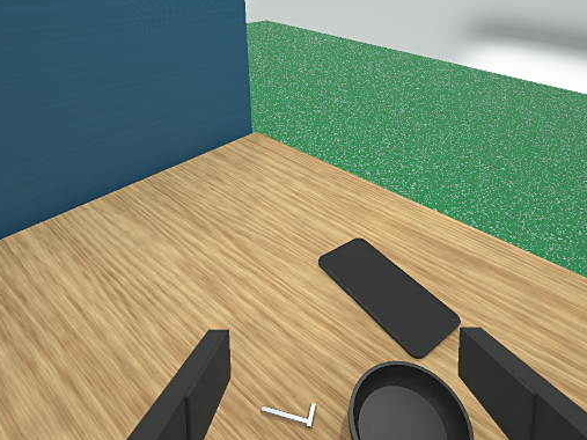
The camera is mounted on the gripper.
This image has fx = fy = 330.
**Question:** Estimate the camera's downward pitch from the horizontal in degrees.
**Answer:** 40 deg

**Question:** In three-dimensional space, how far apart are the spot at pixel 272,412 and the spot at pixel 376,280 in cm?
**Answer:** 18.0 cm

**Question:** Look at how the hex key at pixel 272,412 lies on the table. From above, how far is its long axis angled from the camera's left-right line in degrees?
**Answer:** 16 deg

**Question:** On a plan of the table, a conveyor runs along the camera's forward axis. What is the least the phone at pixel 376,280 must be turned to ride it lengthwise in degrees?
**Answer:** 37 deg

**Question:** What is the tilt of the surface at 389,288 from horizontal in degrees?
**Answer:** 0 deg

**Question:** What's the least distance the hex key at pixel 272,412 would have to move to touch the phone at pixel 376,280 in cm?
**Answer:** 10.3 cm

